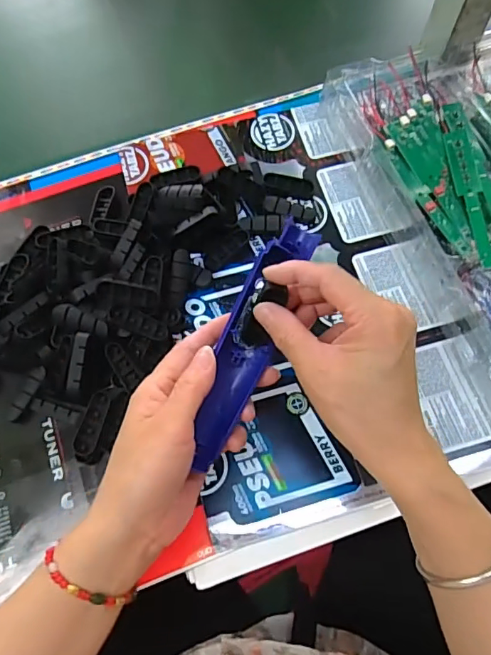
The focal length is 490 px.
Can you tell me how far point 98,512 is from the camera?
0.271 meters

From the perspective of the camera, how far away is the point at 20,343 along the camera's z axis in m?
0.392

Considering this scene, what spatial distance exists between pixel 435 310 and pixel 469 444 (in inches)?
4.31

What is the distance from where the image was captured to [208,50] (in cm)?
57.8

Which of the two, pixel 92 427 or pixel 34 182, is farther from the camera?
pixel 34 182

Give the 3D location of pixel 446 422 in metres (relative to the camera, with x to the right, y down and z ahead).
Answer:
(0.153, 0.072, 0.368)

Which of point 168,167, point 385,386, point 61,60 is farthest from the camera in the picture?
point 61,60

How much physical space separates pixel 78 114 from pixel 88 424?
38.3cm

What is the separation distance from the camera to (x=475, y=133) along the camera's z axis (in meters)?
0.450

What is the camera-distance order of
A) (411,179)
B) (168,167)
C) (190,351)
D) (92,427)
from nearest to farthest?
(190,351)
(92,427)
(411,179)
(168,167)

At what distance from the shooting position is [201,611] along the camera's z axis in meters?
0.591

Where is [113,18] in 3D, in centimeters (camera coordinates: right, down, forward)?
(-15.9, -37.2, 58.5)

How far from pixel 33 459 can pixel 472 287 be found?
14.93 inches

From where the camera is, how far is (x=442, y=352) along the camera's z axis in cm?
38.8

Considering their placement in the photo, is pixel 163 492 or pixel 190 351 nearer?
pixel 163 492

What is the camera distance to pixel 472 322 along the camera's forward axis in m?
0.392

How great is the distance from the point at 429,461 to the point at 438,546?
0.050 m

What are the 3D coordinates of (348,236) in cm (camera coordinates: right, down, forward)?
(9.3, -8.3, 43.9)

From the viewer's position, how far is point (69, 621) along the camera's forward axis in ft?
0.887

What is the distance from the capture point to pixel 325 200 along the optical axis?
45.2cm

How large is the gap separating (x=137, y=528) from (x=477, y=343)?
0.288m

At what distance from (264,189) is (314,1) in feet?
0.992

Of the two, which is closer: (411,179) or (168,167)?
(411,179)
